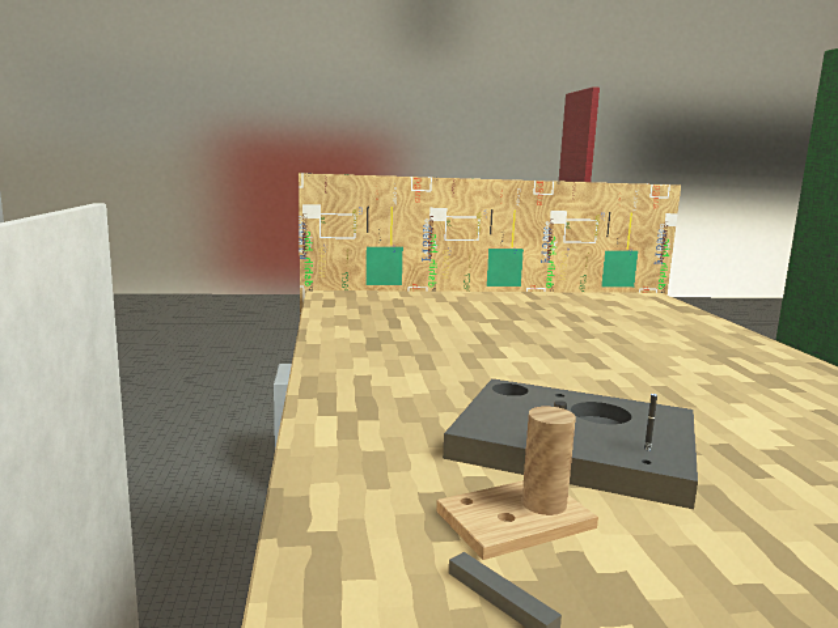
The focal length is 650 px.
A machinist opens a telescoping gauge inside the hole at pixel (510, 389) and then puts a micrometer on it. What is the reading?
3.6cm
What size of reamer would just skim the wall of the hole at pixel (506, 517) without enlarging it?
1.2cm
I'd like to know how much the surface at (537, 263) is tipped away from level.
90 degrees
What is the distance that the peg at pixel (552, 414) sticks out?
6.6cm
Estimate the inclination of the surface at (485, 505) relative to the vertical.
90 degrees
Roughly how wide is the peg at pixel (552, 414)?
3.1cm
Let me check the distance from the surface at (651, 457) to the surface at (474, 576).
19.9cm
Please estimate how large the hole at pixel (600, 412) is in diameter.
5.3cm
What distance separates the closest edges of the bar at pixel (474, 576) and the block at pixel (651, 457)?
13.2cm
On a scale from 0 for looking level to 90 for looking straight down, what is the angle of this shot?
14 degrees
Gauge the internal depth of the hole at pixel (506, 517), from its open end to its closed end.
0.6cm
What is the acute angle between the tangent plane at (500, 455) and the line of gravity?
0 degrees
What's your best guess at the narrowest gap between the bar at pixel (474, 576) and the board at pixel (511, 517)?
1.3cm
